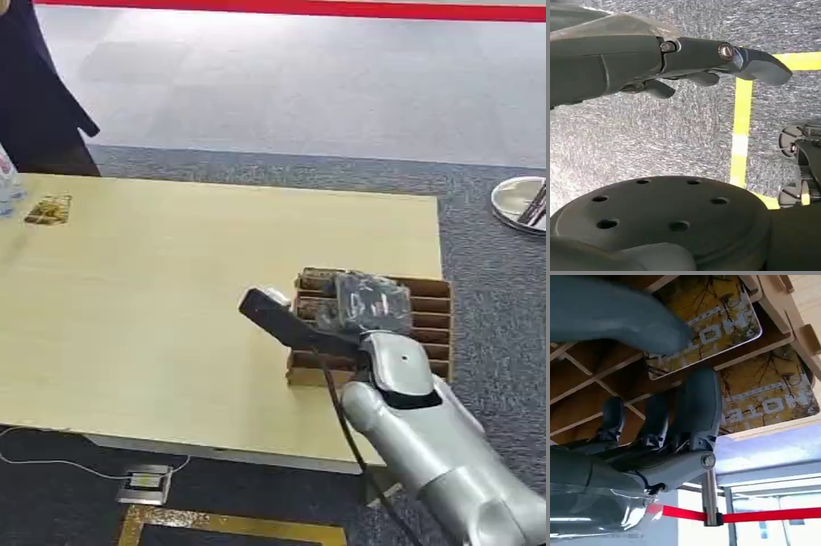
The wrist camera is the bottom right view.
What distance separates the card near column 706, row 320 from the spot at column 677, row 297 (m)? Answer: ~0.024 m
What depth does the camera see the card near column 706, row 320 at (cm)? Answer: 12.7 cm, roughly.
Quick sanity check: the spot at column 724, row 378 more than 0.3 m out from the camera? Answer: No.
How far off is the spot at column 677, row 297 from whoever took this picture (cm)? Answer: The spot at column 677, row 297 sits about 13.5 cm away.
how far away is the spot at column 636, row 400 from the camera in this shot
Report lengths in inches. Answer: Roughly 6.7 in from the viewpoint.
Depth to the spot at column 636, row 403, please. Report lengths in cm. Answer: I'd say 18.3 cm.
